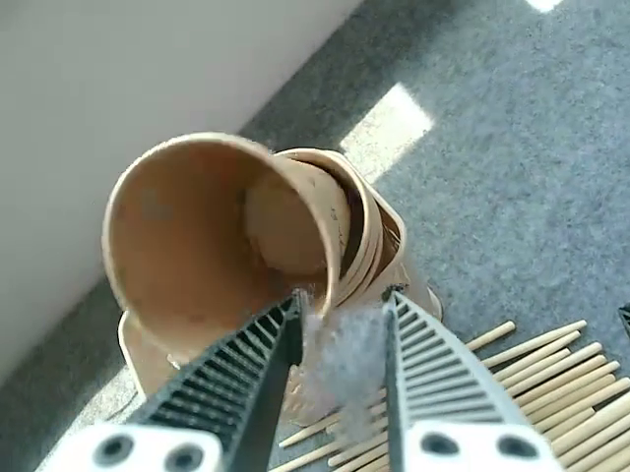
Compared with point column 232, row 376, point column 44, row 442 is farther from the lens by 0.313 metres.
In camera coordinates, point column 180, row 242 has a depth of 0.180 metres.
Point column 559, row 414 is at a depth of 0.276 metres.
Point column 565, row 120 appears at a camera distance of 0.347 metres.
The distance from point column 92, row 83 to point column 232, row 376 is 0.327 metres.
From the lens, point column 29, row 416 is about 0.431 metres away.
